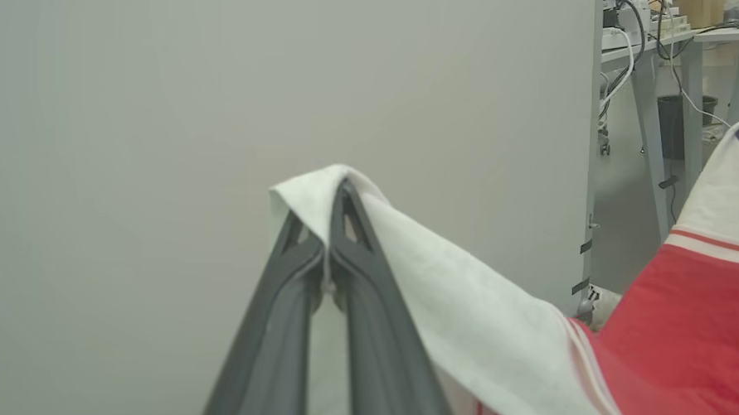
(1) Give me the depth of the spot at pixel (235, 129). Answer in millimeters. Roughly is fine. Reply in plain English.
Solution: The spot at pixel (235, 129) lies at roughly 432 mm from the camera.
(2) how far the plain pale panel at (111, 87) from the spot at pixel (130, 373)
Answer in millimeters. Roughly is fine. Reply in plain English.
Solution: As the crow flies, the plain pale panel at (111, 87) to the spot at pixel (130, 373) is 330 mm.
(3) what depth is the plain pale panel at (111, 87) at
Answer in millimeters. Roughly is fine. Reply in plain English.
Solution: The z-distance from the camera to the plain pale panel at (111, 87) is 355 mm.
(4) i need the depth for the spot at pixel (231, 248)
Answer in millimeters. Roughly is fine. Reply in plain English.
Solution: Judging by eye, the spot at pixel (231, 248) is 471 mm from the camera.
(5) From the spot at pixel (556, 82), how far is the spot at pixel (231, 248)? Answer in millimeters. Roughly is fine. Reply in plain English.
Solution: The distance from the spot at pixel (556, 82) to the spot at pixel (231, 248) is 571 mm.
(6) Compute the norm of the vector from the spot at pixel (539, 230) to the spot at pixel (84, 27). Answer in millimeters. Roughly is fine. Reply in plain English.
Solution: Taking depth into account, the spot at pixel (539, 230) and the spot at pixel (84, 27) are 743 mm apart.
